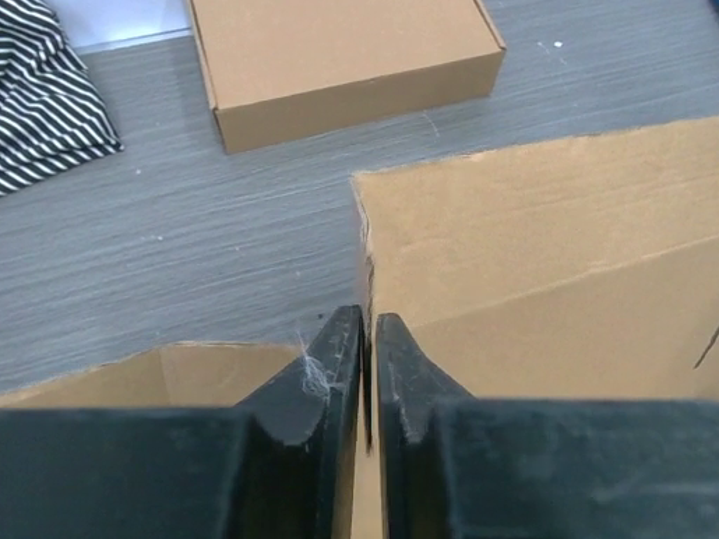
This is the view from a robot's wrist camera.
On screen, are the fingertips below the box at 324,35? Yes
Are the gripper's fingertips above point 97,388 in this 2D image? Yes
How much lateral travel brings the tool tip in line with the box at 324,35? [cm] Left 4.0 cm
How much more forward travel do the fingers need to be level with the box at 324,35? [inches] About 14.6 in
